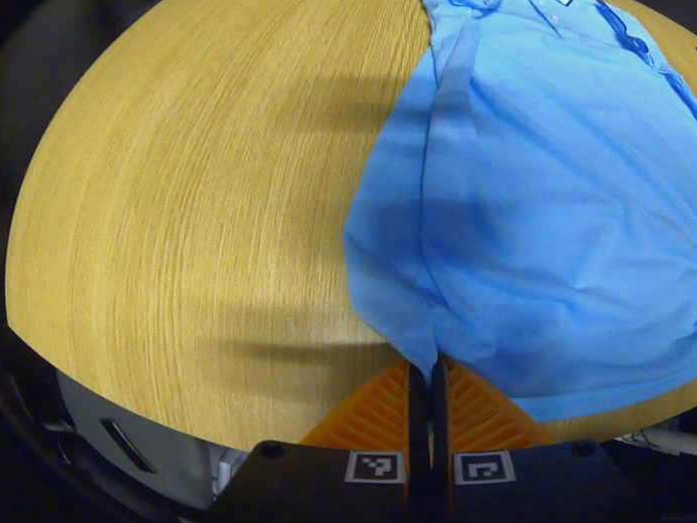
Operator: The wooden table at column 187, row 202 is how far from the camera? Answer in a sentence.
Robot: Looking through the camera, the wooden table at column 187, row 202 is about 18.8 cm away.
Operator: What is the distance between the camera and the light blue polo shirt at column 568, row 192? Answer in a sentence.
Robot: By my estimate, the light blue polo shirt at column 568, row 192 is 15.2 cm from the camera.
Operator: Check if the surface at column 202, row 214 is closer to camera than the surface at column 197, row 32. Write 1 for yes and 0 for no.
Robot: 1
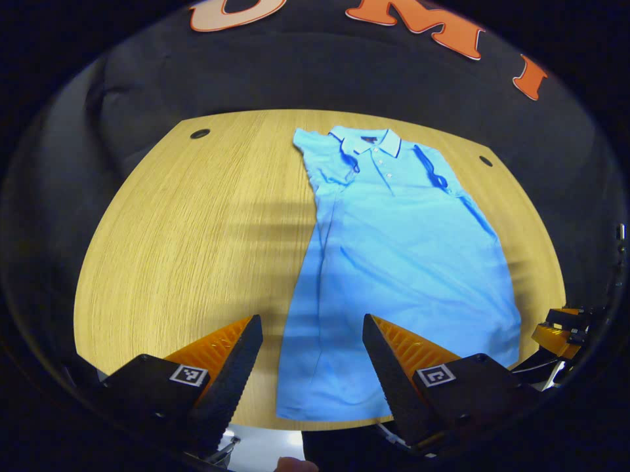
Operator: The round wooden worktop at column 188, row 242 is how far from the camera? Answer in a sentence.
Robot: Looking through the camera, the round wooden worktop at column 188, row 242 is about 26.6 cm away.
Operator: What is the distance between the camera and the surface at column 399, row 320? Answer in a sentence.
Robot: By my estimate, the surface at column 399, row 320 is 21.4 cm from the camera.
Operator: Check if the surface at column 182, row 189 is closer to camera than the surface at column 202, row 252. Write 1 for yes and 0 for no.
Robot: 0
